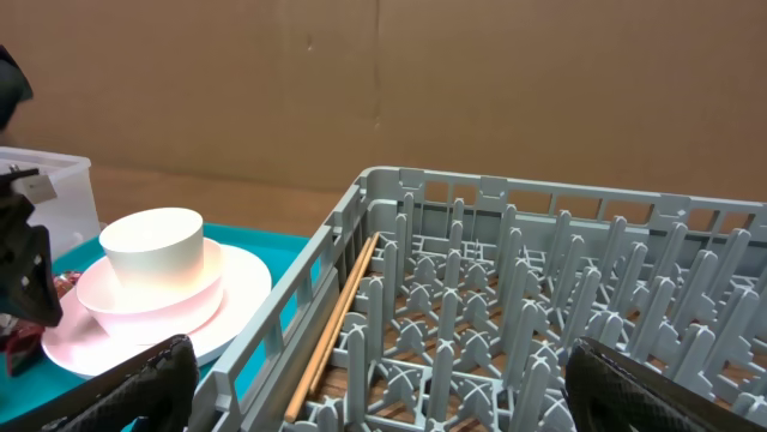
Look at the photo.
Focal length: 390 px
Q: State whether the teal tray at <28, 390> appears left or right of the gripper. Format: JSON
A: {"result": "left"}
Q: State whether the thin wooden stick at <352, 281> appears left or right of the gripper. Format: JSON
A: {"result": "left"}
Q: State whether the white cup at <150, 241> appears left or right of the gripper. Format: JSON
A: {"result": "left"}
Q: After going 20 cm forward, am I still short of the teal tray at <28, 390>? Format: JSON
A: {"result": false}
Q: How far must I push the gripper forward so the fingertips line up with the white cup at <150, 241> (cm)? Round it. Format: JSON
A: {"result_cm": 20}
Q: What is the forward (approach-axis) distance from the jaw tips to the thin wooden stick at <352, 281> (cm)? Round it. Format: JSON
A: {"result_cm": 24}
